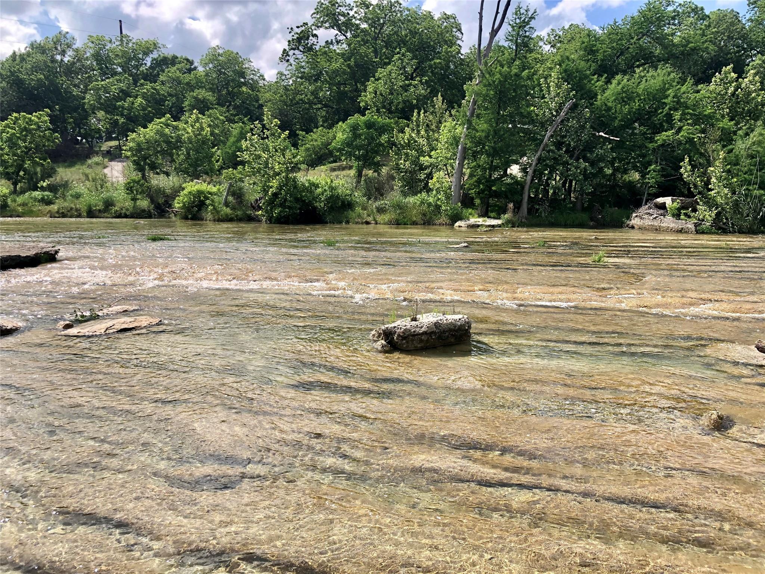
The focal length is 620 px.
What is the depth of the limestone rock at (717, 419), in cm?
431.4
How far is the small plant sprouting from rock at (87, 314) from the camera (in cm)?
789.3
